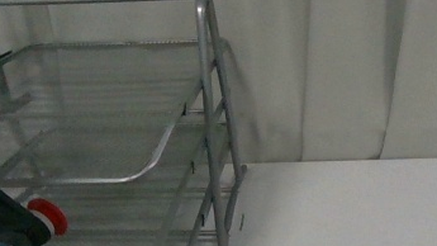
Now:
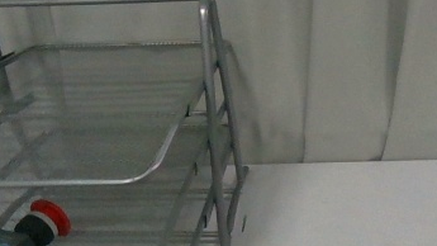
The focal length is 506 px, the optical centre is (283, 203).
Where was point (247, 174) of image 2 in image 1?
[245, 173]
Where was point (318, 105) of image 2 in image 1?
[316, 104]
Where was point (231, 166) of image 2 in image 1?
[229, 165]
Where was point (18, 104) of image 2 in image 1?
[16, 103]
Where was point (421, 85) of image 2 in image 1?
[419, 83]
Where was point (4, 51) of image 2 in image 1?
[1, 50]
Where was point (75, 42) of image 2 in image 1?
[72, 41]
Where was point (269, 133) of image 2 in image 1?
[267, 132]
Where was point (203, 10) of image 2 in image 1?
[200, 9]
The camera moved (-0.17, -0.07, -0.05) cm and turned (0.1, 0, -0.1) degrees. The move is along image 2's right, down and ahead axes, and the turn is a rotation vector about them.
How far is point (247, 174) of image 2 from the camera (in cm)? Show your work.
In image 1: (245, 173)
Lens distortion: small
With the camera's turn undone = (245, 173) rotated by (-0.1, 0, 0.1) degrees = (245, 174)
Shift in x = 245 − 247 = -2 px, too small to triangulate
Estimated depth ≈ 72.0 cm
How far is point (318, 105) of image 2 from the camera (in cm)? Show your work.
In image 1: (316, 104)
Lens distortion: small
With the camera's turn undone = (316, 104) rotated by (-0.1, 0, 0.1) degrees = (316, 105)
Shift in x = 316 − 318 = -2 px, too small to triangulate
Estimated depth ≈ 68.8 cm
